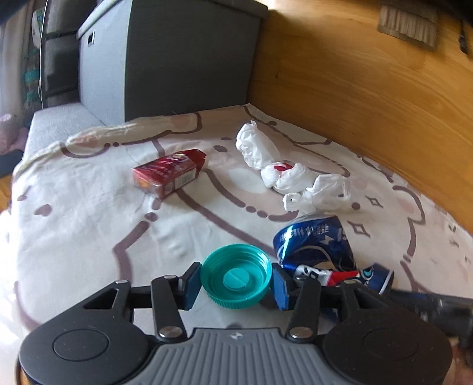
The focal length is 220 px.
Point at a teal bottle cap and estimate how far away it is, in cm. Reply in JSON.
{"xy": [236, 266], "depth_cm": 15.2}
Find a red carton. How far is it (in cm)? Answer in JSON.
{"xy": [168, 173], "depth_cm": 23.5}
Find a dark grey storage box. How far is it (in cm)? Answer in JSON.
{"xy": [177, 59], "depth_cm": 35.1}
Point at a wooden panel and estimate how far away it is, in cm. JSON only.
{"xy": [369, 89], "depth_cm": 34.8}
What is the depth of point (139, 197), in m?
0.23
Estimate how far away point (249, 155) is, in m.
0.27
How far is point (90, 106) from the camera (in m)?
0.53
